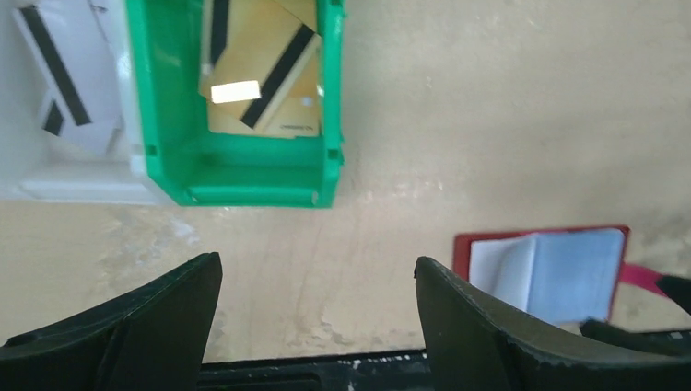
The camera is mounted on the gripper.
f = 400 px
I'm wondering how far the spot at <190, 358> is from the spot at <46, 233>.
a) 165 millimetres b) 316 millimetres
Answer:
b) 316 millimetres
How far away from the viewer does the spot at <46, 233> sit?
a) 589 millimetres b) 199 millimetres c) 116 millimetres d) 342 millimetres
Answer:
d) 342 millimetres
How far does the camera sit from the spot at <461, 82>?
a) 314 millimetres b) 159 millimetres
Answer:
a) 314 millimetres
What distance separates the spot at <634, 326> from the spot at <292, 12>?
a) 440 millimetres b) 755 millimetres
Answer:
a) 440 millimetres
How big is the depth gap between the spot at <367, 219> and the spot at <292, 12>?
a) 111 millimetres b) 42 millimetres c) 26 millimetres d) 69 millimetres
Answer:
d) 69 millimetres
